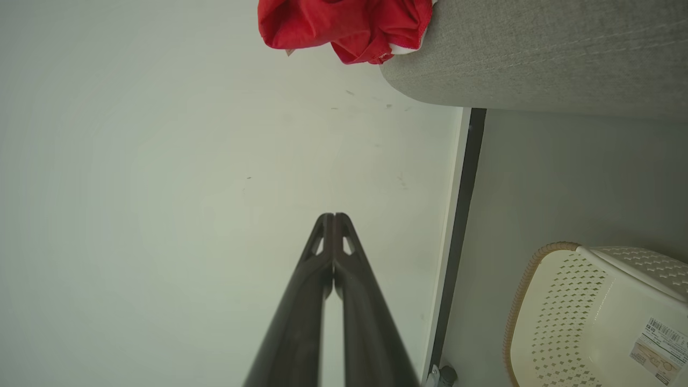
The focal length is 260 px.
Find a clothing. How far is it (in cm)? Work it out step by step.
Location: (344, 24)
Edges: (259, 32), (424, 32)
Span in the image = 424 - 259 = 165 px
Real span ≈ 14.9 cm
Distance from the camera = focal length * real span / span in the image = 260 * 14.9 / 165 = 23.5 cm
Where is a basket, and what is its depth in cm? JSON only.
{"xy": [590, 317], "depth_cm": 43.0}
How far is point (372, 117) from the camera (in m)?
0.602
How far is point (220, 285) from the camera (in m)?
0.737
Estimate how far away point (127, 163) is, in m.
0.560
